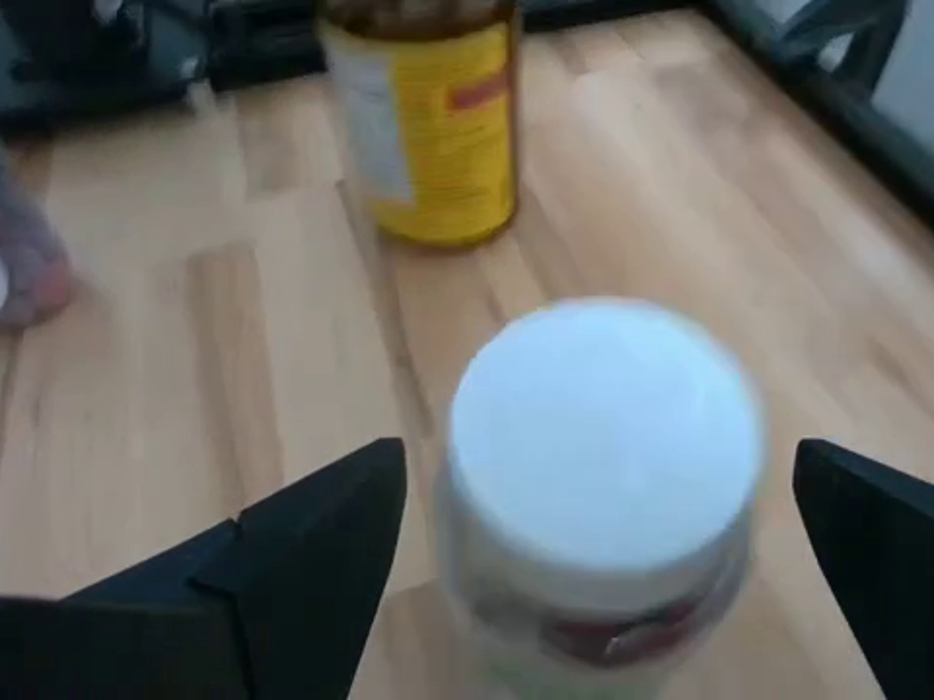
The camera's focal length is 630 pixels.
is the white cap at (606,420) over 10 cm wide No
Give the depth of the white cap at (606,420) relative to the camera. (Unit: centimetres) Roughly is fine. Roughly 10 cm
